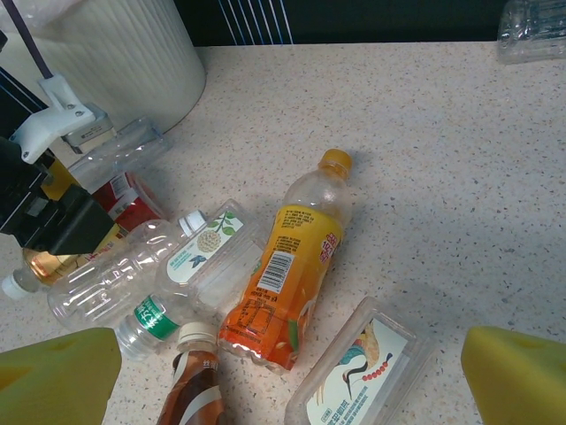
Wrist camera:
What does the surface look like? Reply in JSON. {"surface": "pale with small dark speckles"}
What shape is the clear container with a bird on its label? It is a rectangular box shape with rounded corners.
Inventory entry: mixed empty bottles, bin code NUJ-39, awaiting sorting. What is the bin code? Bin code NUJ-39
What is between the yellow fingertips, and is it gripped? The yellow fingertips are spread apart and do not appear to be gripping anything.
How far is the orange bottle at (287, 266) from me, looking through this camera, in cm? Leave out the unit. 26.9
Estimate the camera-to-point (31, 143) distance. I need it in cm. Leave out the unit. 27.2
